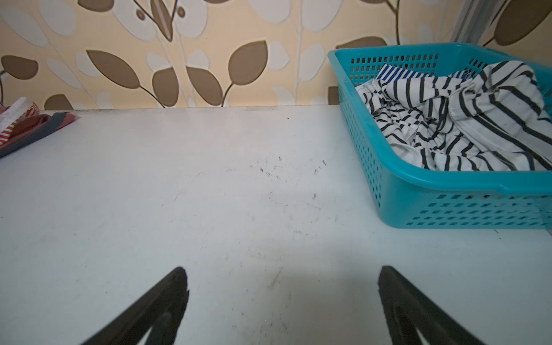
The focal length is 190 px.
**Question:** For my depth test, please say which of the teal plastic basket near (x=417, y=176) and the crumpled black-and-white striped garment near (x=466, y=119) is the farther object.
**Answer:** crumpled black-and-white striped garment

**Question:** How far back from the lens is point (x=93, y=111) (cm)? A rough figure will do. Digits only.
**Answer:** 51

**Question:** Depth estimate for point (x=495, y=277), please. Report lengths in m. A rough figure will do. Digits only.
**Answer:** 0.18

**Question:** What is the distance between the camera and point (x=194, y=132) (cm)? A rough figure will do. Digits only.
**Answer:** 40

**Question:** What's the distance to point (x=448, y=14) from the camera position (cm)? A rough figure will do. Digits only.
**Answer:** 36

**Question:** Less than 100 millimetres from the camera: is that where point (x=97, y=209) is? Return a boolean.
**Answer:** False

